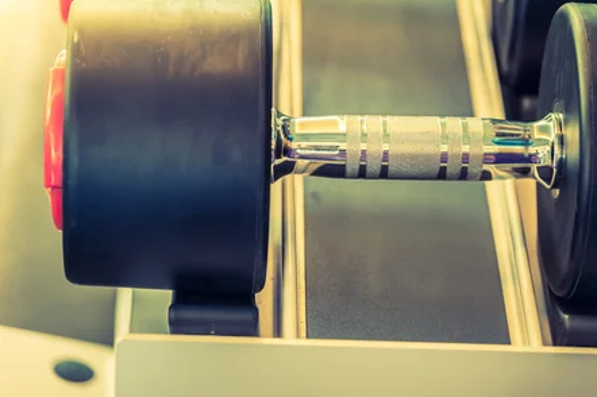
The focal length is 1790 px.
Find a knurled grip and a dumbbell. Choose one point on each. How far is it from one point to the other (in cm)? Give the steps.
Knurled grip: pixel (413, 147), depth ≈ 90.7 cm
Dumbbell: pixel (590, 147), depth ≈ 86.2 cm
Gap in the image plane ≈ 8.5 cm
Depth gap = 90.7 - 86.2 = 4.5 cm
Total distance = √(gap in the image plane² + depth gap²) = √(8.5² + 4.5²) = 9.6 cm
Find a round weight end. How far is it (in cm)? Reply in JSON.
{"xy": [168, 142], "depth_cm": 85.3}
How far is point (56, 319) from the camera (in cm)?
107.8
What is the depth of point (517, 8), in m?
1.021
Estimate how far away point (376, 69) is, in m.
1.119
